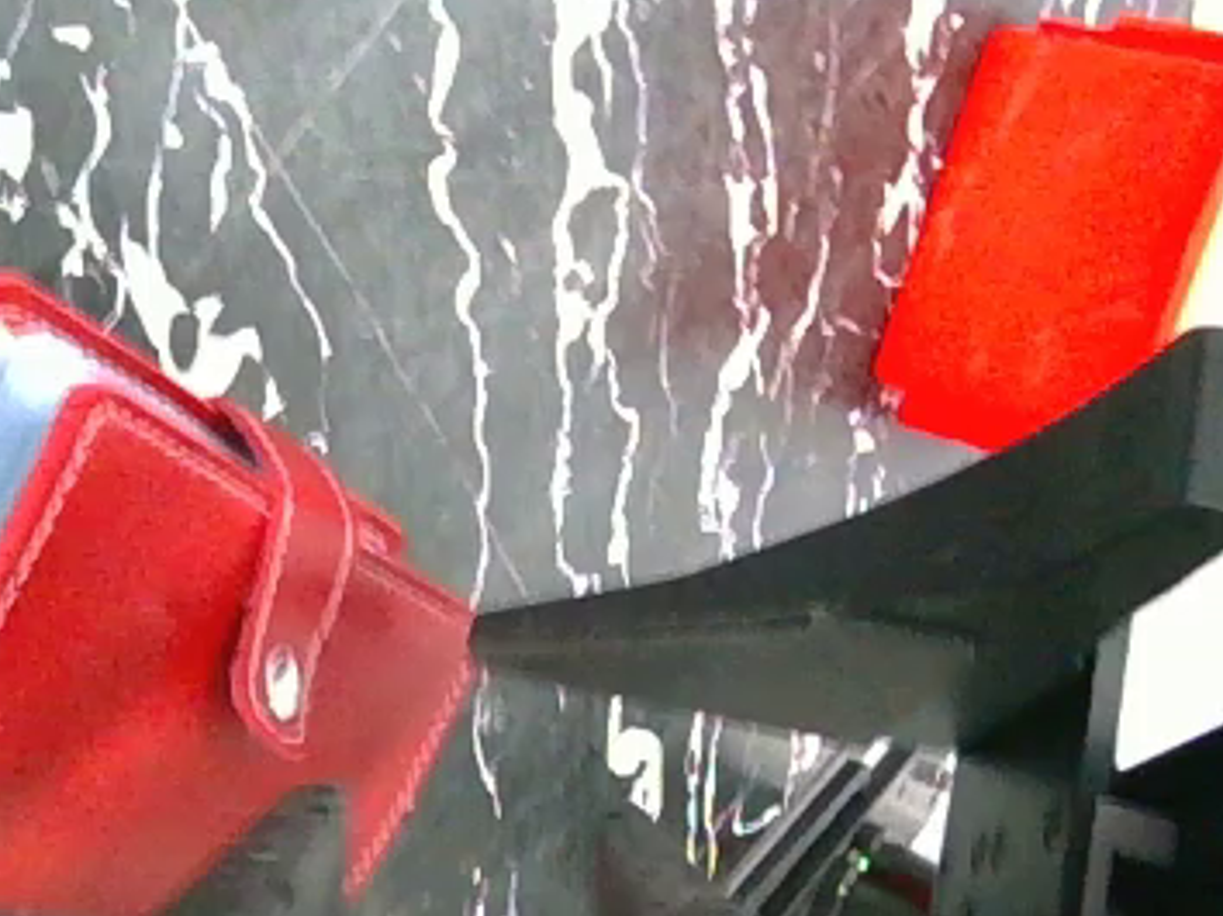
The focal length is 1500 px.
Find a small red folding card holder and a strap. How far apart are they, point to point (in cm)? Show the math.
Small red folding card holder: pixel (202, 658), depth ≈ 18.4 cm
Strap: pixel (312, 520), depth ≈ 18.5 cm
Offset across the image ≈ 2.2 cm
Depth offset = 18.5 − 18.4 = 0.1 cm
Distance = √(offset across the image² + depth offset²) = √(2.2² + 0.1²) = 2.2 cm
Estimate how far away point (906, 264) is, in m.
0.382
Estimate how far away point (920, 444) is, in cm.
44.9
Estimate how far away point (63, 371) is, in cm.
16.4
